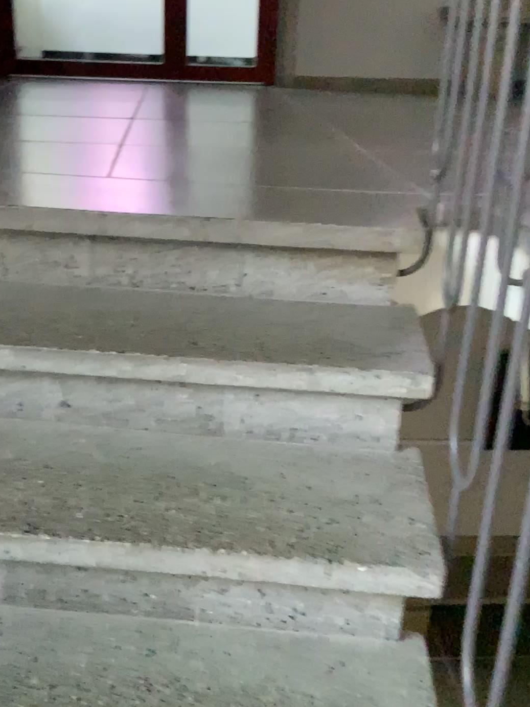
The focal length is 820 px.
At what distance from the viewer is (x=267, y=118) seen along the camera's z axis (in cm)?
331

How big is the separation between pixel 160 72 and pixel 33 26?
79cm

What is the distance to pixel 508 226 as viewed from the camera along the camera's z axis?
109 cm

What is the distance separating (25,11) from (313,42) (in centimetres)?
171

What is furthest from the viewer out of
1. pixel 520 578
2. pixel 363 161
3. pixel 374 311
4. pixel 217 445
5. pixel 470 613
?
pixel 363 161

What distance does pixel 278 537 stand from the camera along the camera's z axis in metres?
1.18

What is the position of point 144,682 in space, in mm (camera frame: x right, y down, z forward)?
(-166, 454, 1120)

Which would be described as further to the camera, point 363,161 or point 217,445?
point 363,161

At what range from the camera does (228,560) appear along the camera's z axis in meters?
1.16

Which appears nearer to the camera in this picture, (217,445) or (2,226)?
(217,445)

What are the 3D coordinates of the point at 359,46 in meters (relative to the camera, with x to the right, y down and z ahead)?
(0.56, -1.82, 4.89)

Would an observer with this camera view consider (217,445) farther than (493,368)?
Yes

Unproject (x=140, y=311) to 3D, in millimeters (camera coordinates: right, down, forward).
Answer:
(-241, -83, 1579)

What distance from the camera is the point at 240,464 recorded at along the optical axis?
1.37 m

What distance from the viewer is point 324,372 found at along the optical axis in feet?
4.50

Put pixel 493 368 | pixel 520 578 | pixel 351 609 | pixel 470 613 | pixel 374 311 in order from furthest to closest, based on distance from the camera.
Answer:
pixel 374 311 → pixel 351 609 → pixel 493 368 → pixel 470 613 → pixel 520 578

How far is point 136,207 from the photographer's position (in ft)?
5.39

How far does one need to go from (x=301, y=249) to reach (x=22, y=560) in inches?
30.8

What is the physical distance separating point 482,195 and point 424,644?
655 millimetres

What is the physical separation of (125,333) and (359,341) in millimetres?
424

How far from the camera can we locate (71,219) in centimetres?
160

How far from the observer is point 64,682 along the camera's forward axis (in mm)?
1110

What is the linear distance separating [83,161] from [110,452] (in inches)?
42.0
